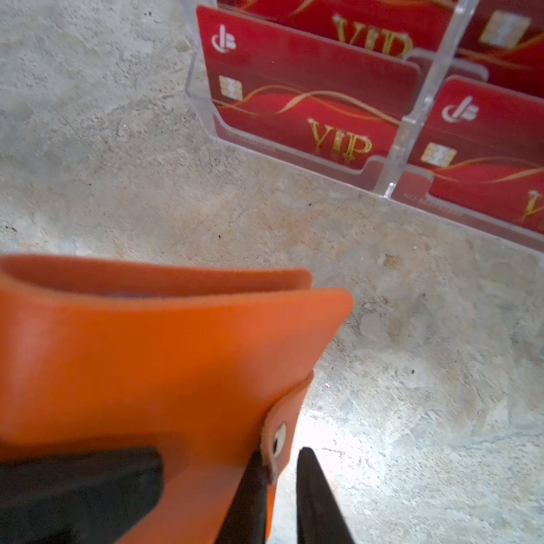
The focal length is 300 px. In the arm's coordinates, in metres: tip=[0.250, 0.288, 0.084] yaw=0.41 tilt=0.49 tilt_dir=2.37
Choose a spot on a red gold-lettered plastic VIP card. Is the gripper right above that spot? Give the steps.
Red gold-lettered plastic VIP card: pixel (313, 93)
Where the gripper would land: (279, 453)
Error right in the image ≈ 0.010 m
Error up in the image ≈ 0.125 m
Image right, in the arm's axes = (cos(yaw), sin(yaw)) = (cos(0.41), sin(0.41)) = (0.917, 0.399)
Image up, in the arm's axes = (-sin(yaw), cos(yaw)) = (-0.399, 0.917)
Move = error right · image right + error up · image up = 0.010 · (0.917, 0.399) + 0.125 · (-0.399, 0.917) = (-0.041, 0.119) m
New position = tip + move = (0.250, 0.288) + (-0.041, 0.119) = (0.209, 0.407) m
Length of the move = √((-0.041)² + 0.119²) = 0.126 m
Lined up (within 0.02 m)? 0.126 ≥ 0.02, so no
